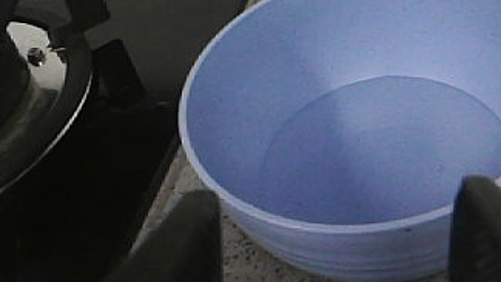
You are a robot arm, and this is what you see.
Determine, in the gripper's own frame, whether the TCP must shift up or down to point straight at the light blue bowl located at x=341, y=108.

Down.

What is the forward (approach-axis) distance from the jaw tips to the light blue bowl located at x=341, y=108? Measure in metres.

0.227m.

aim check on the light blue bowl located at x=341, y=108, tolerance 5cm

No.

